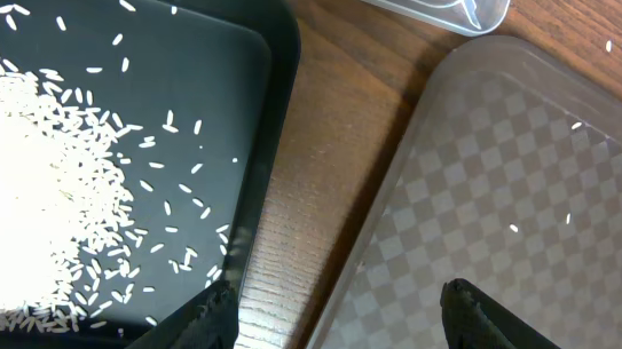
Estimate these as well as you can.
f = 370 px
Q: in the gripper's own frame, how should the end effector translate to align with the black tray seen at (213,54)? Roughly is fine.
The offset is 59 mm to the left and 42 mm up.
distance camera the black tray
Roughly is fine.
Its depth is about 179 mm.
